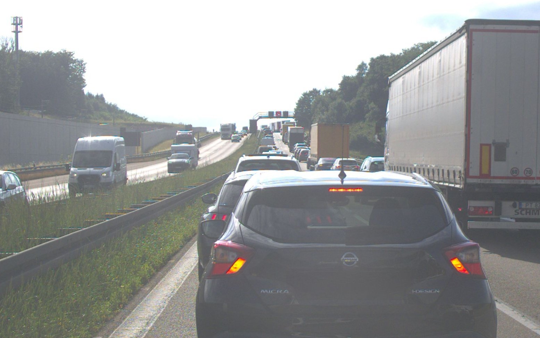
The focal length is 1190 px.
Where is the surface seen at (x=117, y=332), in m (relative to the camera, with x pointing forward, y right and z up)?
(10.66, -1.36, -1.46)

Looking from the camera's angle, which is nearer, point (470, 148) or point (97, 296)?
point (97, 296)

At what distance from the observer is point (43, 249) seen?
1102 cm

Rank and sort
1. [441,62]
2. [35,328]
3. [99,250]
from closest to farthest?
1. [35,328]
2. [99,250]
3. [441,62]

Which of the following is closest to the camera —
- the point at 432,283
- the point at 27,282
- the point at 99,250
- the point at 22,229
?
the point at 432,283

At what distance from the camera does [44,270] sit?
35.9 feet

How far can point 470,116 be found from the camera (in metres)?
20.8

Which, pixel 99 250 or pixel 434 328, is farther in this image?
pixel 99 250

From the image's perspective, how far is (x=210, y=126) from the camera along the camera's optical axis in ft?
21.6

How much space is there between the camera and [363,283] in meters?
6.54

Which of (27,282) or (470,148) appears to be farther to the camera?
(470,148)

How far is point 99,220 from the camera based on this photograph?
54.0ft

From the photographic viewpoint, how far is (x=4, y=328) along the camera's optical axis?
26.9 feet

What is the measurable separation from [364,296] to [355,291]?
0.06m

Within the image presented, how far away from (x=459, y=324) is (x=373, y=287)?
20.2 inches

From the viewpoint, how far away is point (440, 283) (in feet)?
21.2

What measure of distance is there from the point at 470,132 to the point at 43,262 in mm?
11578

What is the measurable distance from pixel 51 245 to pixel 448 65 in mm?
13751

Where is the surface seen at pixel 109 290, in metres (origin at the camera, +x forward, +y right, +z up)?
(12.64, -1.71, -1.28)

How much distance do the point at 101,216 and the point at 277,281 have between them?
900 centimetres

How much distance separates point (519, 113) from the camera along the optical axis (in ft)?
68.2

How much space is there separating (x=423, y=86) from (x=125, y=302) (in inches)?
706

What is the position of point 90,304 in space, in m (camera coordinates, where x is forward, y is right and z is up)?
(11.31, -1.71, -1.28)
